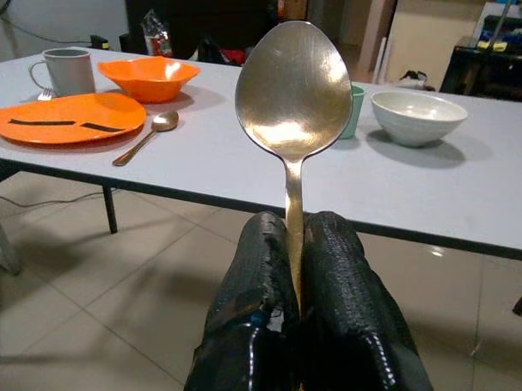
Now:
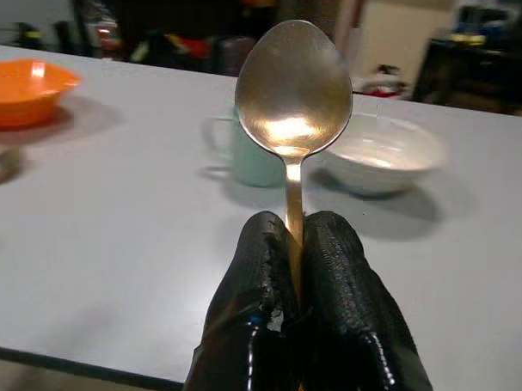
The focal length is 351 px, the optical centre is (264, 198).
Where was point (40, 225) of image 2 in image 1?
[201, 152]
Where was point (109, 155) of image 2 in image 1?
[224, 119]
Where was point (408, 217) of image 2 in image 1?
[442, 159]
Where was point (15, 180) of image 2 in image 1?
[172, 130]
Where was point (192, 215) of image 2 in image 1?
hidden
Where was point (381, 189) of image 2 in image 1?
[422, 138]
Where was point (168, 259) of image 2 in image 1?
hidden
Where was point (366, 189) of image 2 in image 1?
[411, 139]
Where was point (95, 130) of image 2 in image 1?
[206, 105]
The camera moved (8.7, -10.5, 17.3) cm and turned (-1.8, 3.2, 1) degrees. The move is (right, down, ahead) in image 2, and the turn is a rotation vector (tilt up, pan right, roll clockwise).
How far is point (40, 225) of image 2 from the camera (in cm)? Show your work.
Match in image 1: (201, 152)
Lens distortion: small
With the camera's turn undone = (201, 152) rotated by (1.8, -3.2, -1) degrees = (179, 141)
Parallax in x = 179 - 40 = 139 px
Pixels from centre = 179 - 264 = -85 px
Depth = (focal length * move right - pixels from centre * move ahead) / parallax = (351 * 8.7 - (-85) * 17.3) / 139 = (3053.7 - (-1470.5)) / 139 = 4524.2 / 139 = 32.5 cm
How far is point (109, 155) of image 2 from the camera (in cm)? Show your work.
Match in image 1: (224, 119)
Lens distortion: small
With the camera's turn undone = (224, 119) rotated by (1.8, -3.2, -1) degrees = (202, 108)
Parallax in x = 202 - 109 = 93 px
Pixels from centre = 202 - 264 = -62 px
Depth = (focal length * move right - pixels from centre * move ahead) / parallax = (351 * 8.7 - (-62) * 17.3) / 93 = (3053.7 - (-1072.6)) / 93 = 4126.3 / 93 = 44.4 cm
